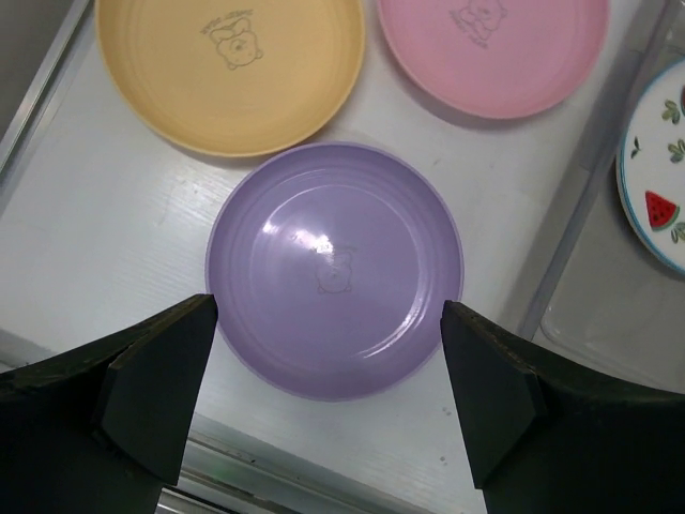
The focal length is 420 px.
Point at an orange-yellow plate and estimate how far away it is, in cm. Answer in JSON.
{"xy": [229, 77], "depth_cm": 33.5}
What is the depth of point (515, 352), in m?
0.093
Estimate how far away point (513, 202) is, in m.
0.362
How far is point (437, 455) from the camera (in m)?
0.354
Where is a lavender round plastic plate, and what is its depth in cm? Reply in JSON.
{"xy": [336, 261], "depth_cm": 34.2}
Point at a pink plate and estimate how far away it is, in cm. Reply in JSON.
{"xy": [503, 59], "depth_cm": 36.2}
